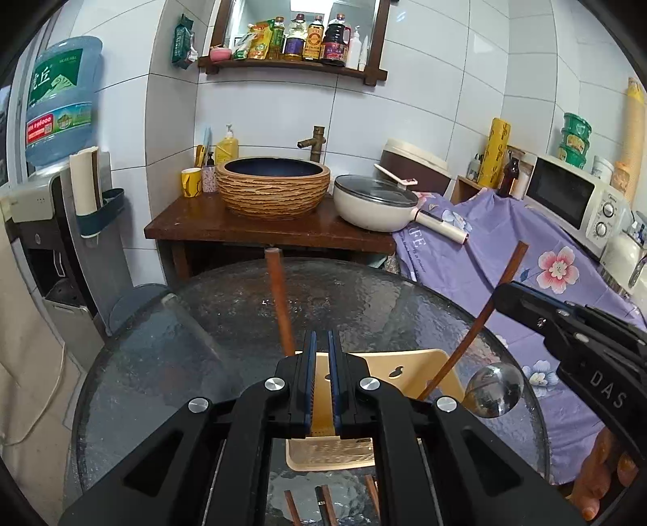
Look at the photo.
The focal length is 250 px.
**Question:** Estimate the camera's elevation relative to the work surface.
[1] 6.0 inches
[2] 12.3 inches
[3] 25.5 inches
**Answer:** [2]

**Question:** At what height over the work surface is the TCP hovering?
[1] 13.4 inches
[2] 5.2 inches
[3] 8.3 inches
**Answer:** [3]

